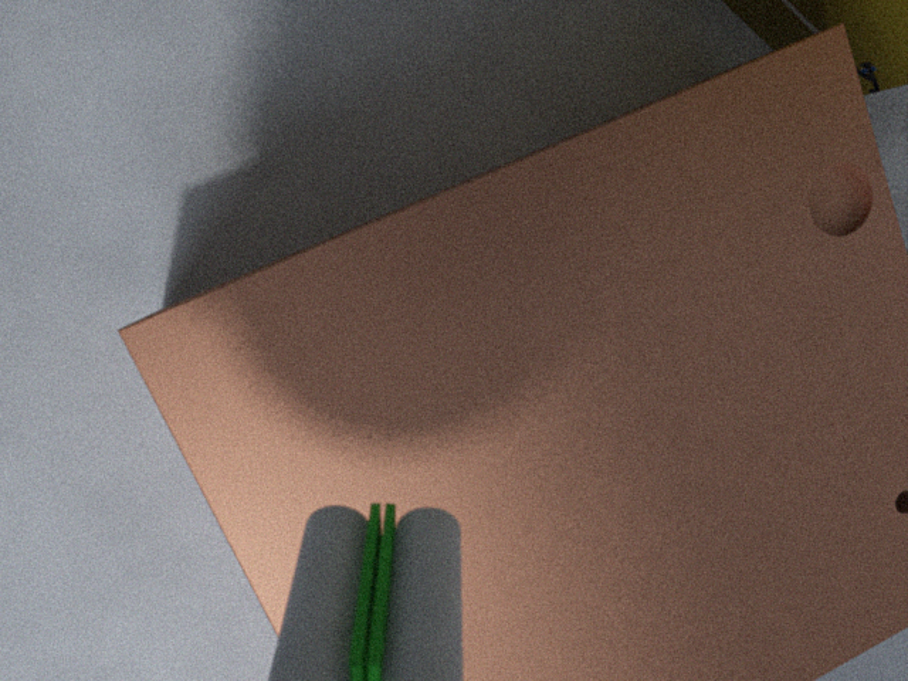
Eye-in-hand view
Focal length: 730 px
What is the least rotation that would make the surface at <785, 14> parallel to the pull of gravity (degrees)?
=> About 0 deg
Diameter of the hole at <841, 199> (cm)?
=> About 2.0 centimetres
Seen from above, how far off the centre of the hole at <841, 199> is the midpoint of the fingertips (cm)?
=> About 14.8 centimetres
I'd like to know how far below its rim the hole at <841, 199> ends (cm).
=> About 0.3 centimetres
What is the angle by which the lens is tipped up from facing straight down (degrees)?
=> About 14 deg
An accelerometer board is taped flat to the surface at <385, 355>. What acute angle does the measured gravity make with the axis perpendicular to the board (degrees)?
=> About 0 deg
